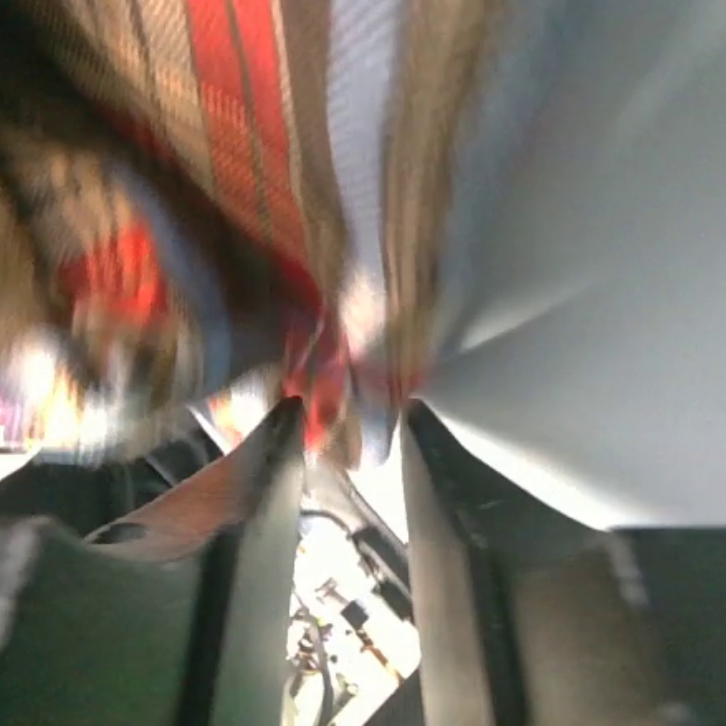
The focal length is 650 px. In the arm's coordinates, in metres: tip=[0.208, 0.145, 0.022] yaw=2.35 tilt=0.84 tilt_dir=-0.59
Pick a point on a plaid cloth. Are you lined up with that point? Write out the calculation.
Plaid cloth: pixel (141, 176)
Going straight down, the gripper lands at: (338, 401)
Error right in the picture ≈ -0.034 m
Error up in the picture ≈ 0.056 m
Picture right, in the arm's axes = (cos(yaw), sin(yaw)) = (cos(2.35), sin(2.35)) = (-0.703, 0.711)
Picture up, in the arm's axes = (-sin(yaw), cos(yaw)) = (-0.711, -0.703)
Move = error right × picture right + error up × picture up = -0.034 × (-0.703, 0.711) + 0.056 × (-0.711, -0.703) = (-0.016, -0.064) m
New position = tip + move = (0.208, 0.145) + (-0.016, -0.064) = (0.192, 0.081) m
Distance to move = √((-0.016)² + (-0.064)²) = 0.066 m
Lined up (within 0.02 m)? 0.066 ≥ 0.02, so no
